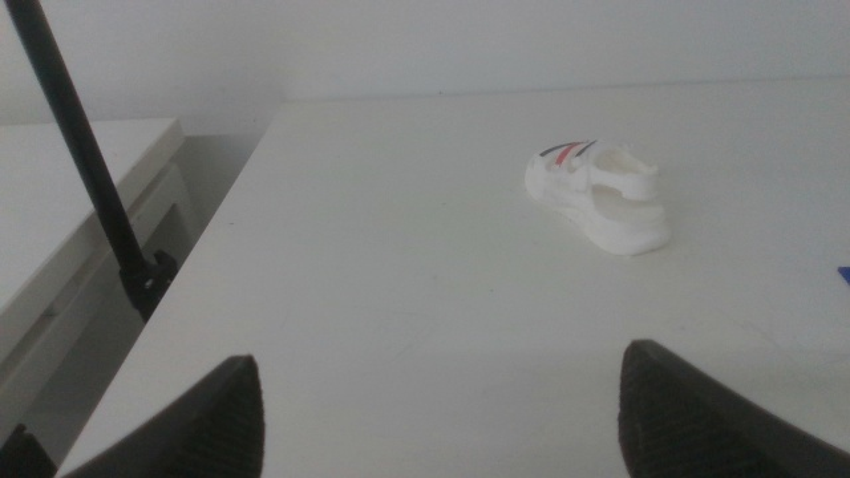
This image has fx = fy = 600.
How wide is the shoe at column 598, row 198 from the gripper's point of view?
6.0 cm
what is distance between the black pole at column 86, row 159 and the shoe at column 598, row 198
36.3 cm
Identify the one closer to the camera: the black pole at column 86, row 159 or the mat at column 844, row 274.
the mat
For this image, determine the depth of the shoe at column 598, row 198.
41.0 cm
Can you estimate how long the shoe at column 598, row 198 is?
10.4 cm
